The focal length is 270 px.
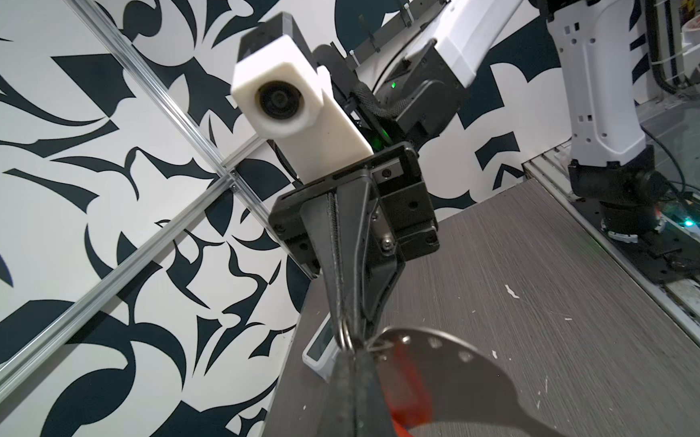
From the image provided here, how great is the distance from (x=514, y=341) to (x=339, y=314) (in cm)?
41.8

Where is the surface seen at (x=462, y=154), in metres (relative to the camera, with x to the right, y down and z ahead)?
(0.302, -0.160, 0.716)

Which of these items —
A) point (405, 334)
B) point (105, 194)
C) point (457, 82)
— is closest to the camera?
point (405, 334)

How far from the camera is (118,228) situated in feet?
1.77

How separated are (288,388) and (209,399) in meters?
0.16

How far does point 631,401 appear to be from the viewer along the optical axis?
0.30 m

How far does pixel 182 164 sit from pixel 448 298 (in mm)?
728

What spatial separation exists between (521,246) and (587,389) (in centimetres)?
25.4

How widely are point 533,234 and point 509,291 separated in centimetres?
13.7

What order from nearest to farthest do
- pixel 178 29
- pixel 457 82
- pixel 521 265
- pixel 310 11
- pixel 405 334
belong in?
pixel 405 334 < pixel 457 82 < pixel 521 265 < pixel 310 11 < pixel 178 29

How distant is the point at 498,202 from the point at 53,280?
0.88m

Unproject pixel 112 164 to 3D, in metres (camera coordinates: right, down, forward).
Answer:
(-0.503, -0.108, 0.573)

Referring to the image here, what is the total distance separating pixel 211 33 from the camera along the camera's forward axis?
0.65 metres

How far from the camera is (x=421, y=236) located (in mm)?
174

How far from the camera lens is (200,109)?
0.74 m

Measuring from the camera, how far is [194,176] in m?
0.73

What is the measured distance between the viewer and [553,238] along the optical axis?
500 mm

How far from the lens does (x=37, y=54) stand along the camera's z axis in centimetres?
52.9

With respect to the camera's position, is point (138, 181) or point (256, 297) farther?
point (256, 297)

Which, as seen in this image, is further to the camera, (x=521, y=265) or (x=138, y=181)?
(x=138, y=181)

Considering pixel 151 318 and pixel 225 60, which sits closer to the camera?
pixel 151 318

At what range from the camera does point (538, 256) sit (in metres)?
0.49

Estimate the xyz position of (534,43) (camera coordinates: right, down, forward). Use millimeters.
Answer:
(402, -357, 576)
